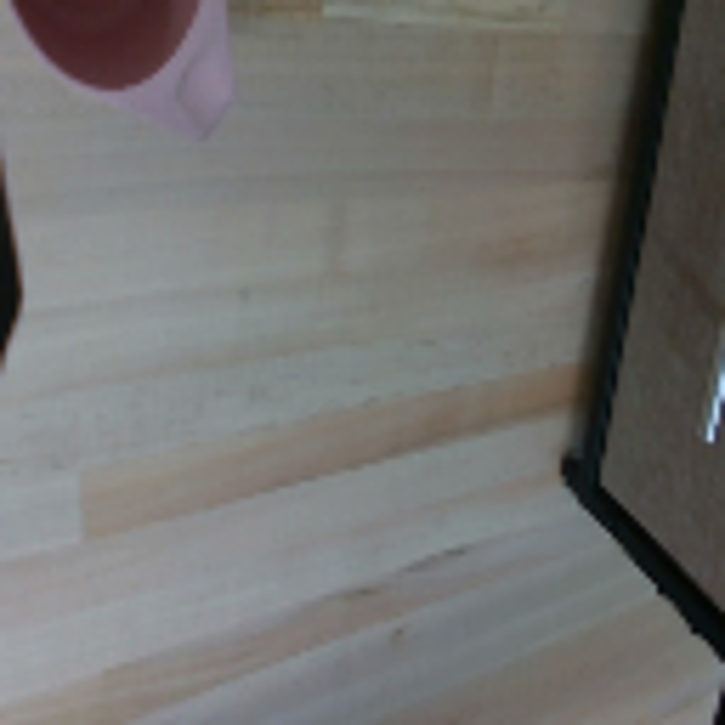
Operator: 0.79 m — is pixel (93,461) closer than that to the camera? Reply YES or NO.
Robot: YES
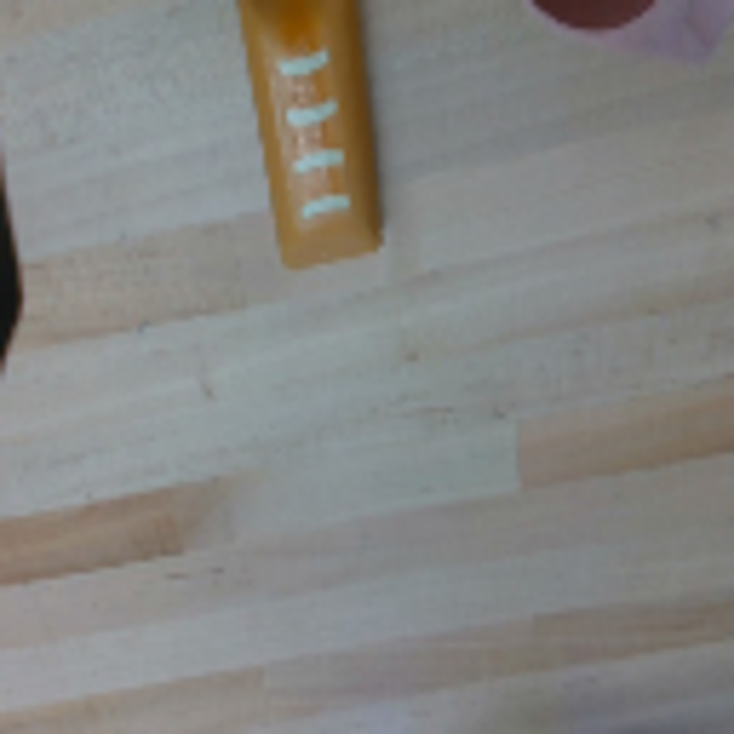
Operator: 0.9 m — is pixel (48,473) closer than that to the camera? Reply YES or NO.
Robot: YES
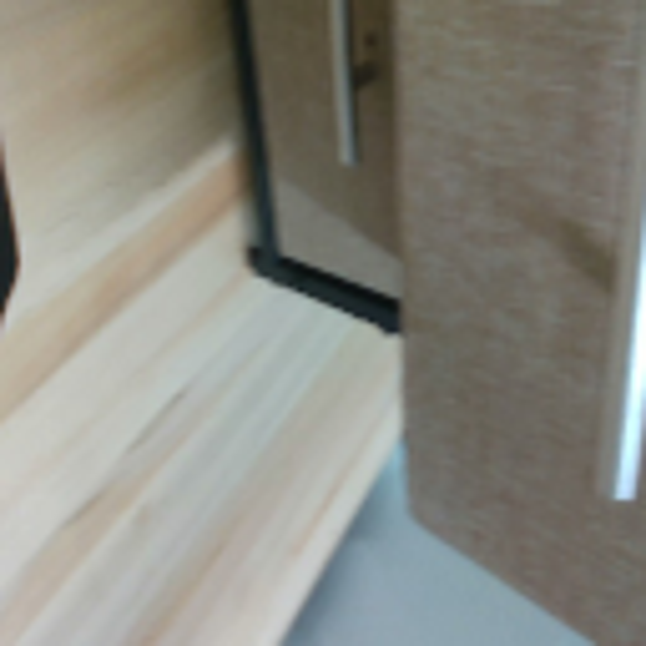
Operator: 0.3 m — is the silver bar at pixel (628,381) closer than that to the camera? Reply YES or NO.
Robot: YES
